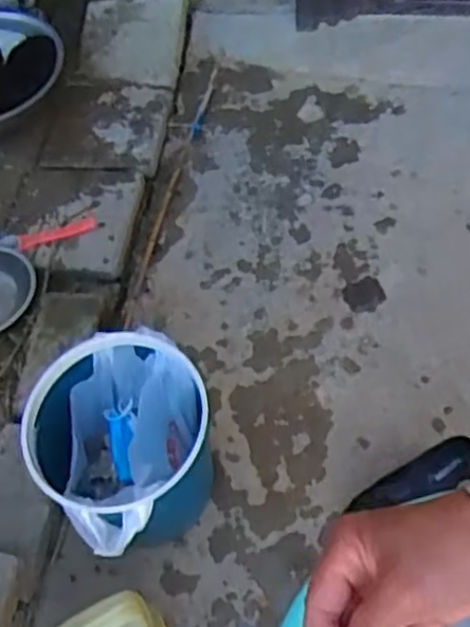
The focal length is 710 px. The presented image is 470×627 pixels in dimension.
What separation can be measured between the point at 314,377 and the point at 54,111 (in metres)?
0.823

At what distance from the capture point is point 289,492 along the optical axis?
1122 millimetres

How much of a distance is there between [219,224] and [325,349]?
0.331 metres

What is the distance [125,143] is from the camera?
144.9 cm

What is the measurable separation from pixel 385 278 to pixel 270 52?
635 millimetres

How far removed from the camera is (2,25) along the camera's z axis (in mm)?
1550

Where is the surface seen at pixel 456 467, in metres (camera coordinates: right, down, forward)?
(0.328, 0.226, 1.084)

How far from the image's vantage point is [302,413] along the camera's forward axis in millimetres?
1183

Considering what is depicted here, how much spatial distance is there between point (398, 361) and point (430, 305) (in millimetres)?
126

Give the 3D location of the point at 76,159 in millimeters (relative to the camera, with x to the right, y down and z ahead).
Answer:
(-328, -320, 1449)

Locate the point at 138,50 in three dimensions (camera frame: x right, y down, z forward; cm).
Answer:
(-22.0, -59.7, 156.3)

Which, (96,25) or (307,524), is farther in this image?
(96,25)

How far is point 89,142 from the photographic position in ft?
4.823

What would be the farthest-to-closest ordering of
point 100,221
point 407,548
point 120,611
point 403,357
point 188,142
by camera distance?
point 188,142 > point 100,221 > point 403,357 > point 120,611 > point 407,548

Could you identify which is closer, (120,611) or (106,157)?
(120,611)

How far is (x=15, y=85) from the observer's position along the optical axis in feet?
4.592

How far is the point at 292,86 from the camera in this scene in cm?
155.2

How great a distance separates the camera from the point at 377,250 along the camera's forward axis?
1327 mm

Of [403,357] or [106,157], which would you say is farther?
[106,157]

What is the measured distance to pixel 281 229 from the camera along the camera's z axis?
135.9cm

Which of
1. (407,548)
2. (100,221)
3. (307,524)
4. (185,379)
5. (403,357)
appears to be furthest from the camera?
(100,221)

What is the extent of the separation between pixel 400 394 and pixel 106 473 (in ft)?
1.589

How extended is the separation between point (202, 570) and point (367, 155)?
0.843 meters
